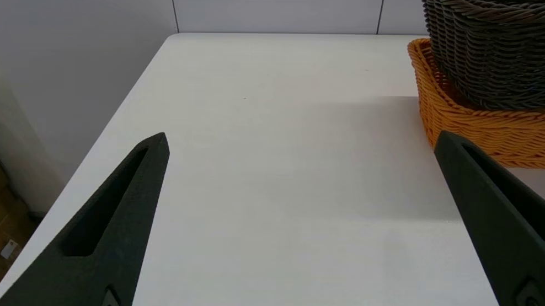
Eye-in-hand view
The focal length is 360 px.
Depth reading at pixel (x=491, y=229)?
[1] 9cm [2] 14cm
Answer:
1
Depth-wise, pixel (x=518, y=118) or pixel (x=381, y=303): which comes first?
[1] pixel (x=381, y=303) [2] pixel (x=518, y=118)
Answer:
1
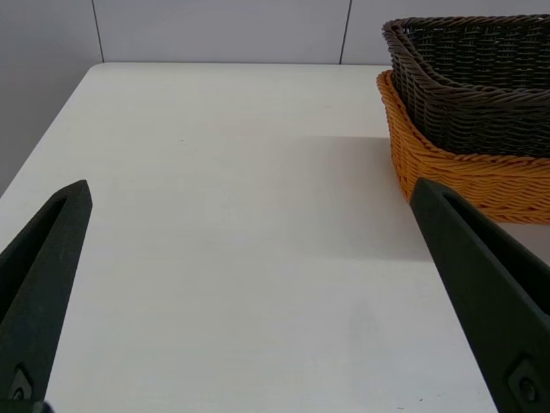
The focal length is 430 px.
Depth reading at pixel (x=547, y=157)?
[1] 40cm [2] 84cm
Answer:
1
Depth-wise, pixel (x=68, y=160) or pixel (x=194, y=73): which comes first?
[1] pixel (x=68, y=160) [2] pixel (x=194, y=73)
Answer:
1
